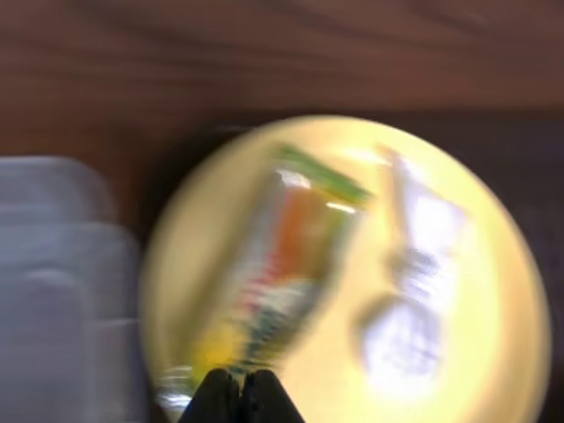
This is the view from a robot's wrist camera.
distance from camera to point x=327, y=17 (millimeters)?
~322 mm.
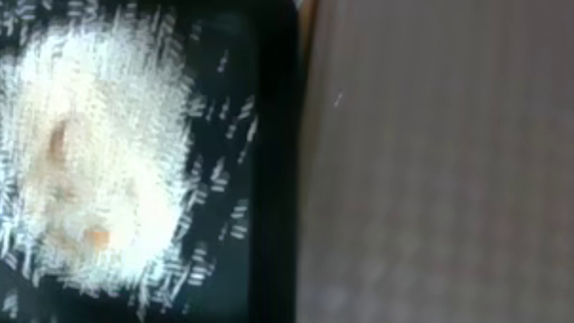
distance from camera to point x=215, y=187 (millimeters)?
~298 mm.
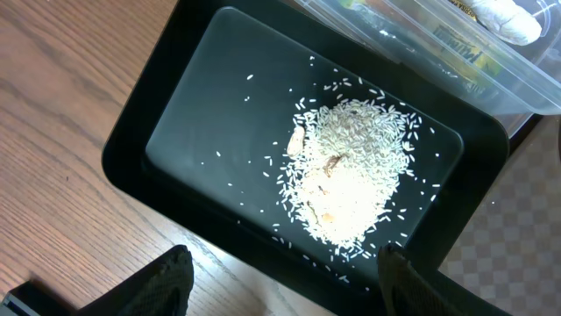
distance from camera to point x=302, y=110 (millimeters)?
~249 mm.
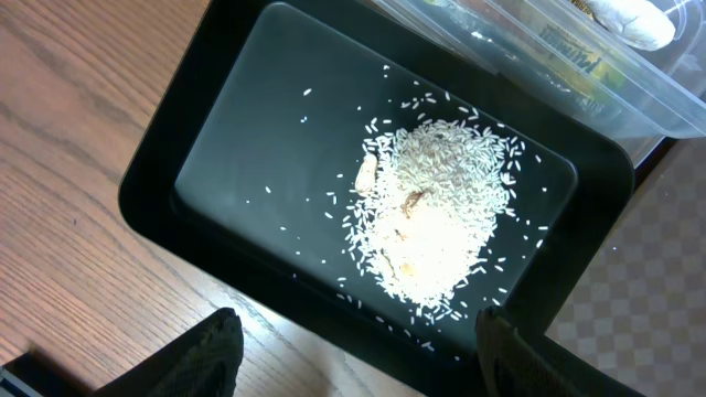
distance from camera to point x=288, y=135 (millimeters)?
~251 mm.
